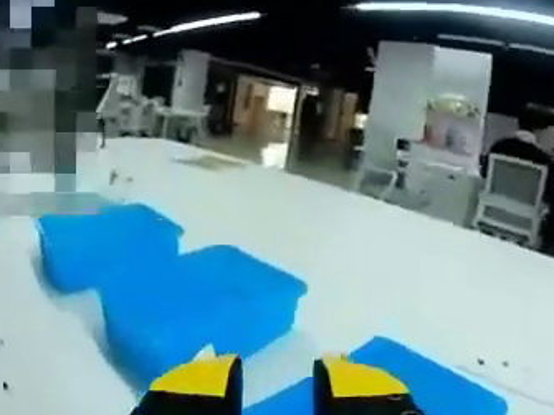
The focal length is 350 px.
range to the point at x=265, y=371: 0.3 m.
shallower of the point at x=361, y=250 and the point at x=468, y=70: The point at x=361, y=250.
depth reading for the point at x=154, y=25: 4.1 m.
